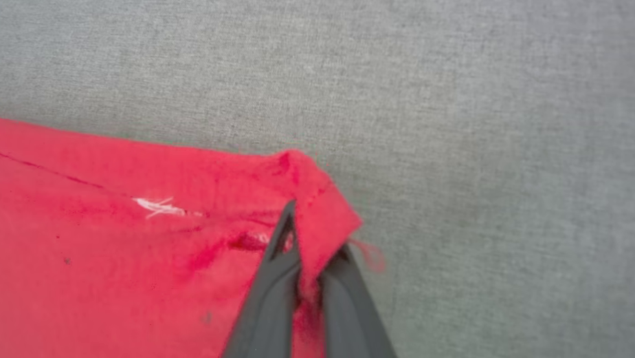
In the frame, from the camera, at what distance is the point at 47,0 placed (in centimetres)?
21.6

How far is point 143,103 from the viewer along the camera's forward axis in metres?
0.181

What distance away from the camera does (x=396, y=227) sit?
0.146 m

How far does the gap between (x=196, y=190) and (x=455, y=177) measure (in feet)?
0.386

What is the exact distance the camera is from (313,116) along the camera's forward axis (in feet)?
0.532

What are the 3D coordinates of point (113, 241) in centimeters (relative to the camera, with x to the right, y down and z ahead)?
(-10.9, 3.3, 17.1)

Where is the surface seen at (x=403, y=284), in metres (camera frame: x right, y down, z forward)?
(0.036, 0.045, 0.142)

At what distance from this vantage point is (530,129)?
0.146 metres

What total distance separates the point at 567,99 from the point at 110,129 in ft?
0.737

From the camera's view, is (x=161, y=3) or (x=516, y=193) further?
(x=161, y=3)

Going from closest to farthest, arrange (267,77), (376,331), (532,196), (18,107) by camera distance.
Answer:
(376,331)
(532,196)
(267,77)
(18,107)

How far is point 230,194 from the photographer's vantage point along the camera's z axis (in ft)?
0.496

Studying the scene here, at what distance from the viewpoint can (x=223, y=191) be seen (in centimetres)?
15.2

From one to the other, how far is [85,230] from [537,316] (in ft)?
0.723

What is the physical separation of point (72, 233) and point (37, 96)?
0.091 meters

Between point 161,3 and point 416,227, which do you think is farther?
point 161,3

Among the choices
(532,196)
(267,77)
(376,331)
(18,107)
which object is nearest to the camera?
(376,331)

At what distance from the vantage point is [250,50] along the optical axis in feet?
0.579

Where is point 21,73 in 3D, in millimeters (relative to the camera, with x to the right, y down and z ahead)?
(-190, -68, 204)

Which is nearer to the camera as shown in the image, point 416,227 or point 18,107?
point 416,227

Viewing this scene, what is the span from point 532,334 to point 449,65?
11.9 cm

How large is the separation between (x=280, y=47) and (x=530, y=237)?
0.144 m

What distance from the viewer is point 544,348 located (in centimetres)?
13.1
